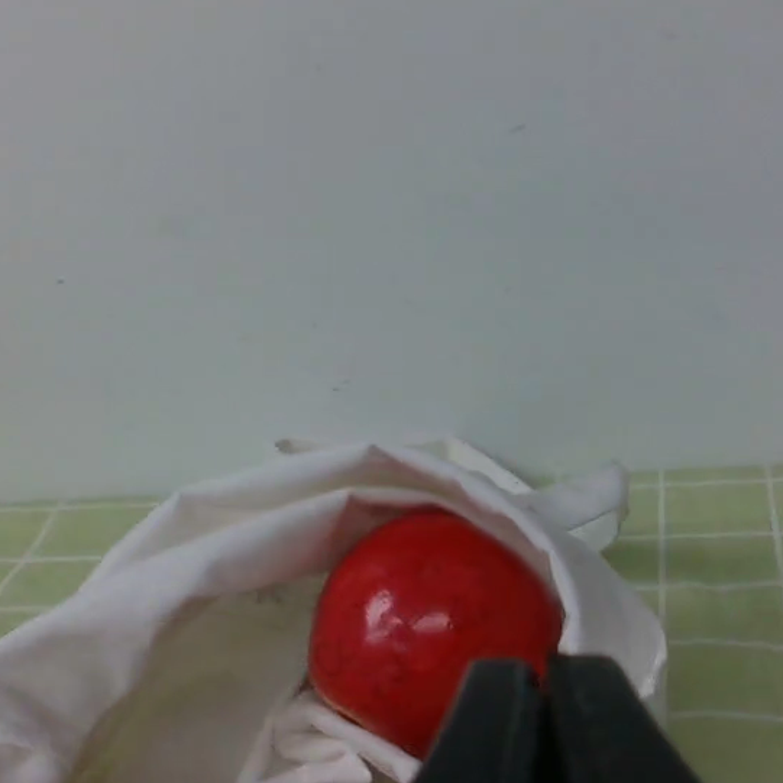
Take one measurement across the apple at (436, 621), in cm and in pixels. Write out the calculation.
Actual span ≈ 7.5 cm
Edges: (343, 715), (509, 549)
Apparent span = √((509 − 343)² + (715 − 549)²) = 235 px
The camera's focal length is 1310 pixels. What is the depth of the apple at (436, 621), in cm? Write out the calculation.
Depth = focal length × actual span ÷ apparent span = 1310 × 7.5 ÷ 235 = 41.8 cm
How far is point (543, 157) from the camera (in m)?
0.58
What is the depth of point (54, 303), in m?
0.64
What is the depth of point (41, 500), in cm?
69.2
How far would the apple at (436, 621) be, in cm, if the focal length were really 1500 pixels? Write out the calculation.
Depth = focal length × actual span ÷ apparent span = 1500 × 7.5 ÷ 235 = 47.9 cm
